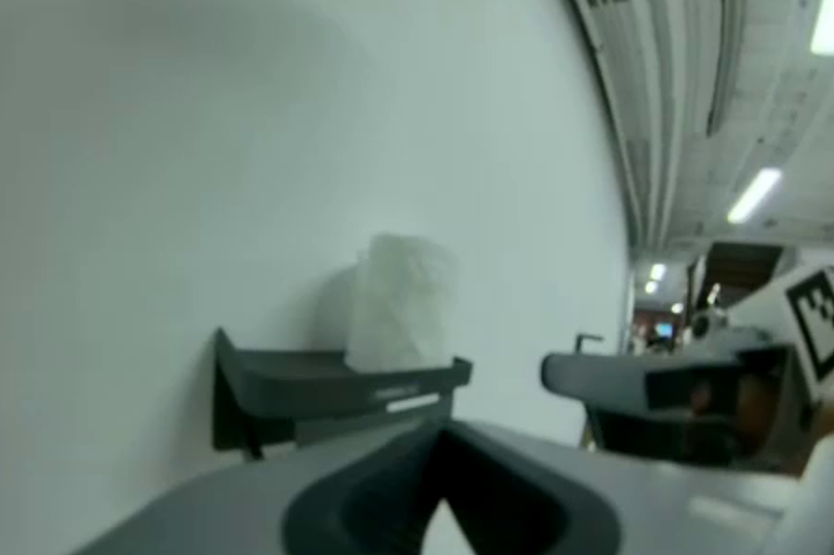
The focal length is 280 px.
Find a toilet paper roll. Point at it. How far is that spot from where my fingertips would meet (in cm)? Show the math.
Where the fingertips would meet: pixel (457, 409), depth: about 11.0 cm
Toilet paper roll: pixel (406, 280), depth: about 18.7 cm
Forward = object depth - fingertip depth = 18.7 - 11.0 = 7.7 cm
Right of the fingertips: about -2.9 cm
Down from the fingertips: about -5.3 cm
Distance = sqrt(forward^2 + right^2 + down^2) = sqrt(7.7^2 + (-2.9)^2 + (-5.3)^2) = 9.8 cm
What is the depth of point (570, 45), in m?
0.871
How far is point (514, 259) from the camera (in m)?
0.514
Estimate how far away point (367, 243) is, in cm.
25.7
